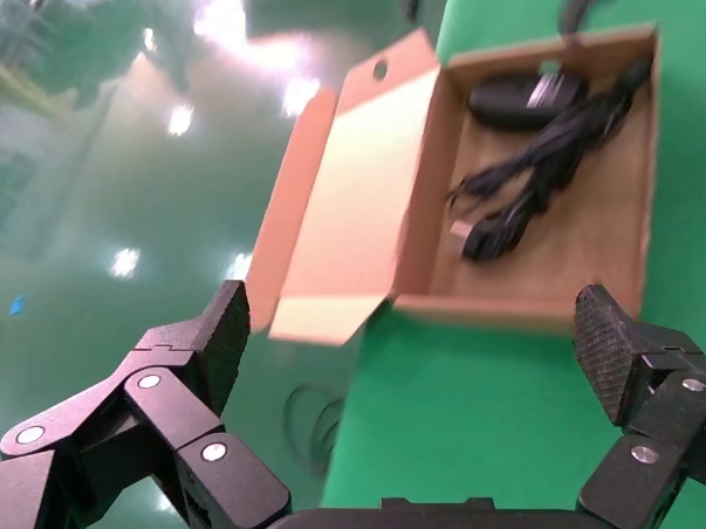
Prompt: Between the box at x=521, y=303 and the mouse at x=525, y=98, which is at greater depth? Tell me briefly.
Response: I'd go with the mouse.

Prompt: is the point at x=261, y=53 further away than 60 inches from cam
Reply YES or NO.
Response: YES

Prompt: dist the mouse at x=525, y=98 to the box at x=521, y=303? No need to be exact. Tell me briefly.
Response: Roughly 7 inches.

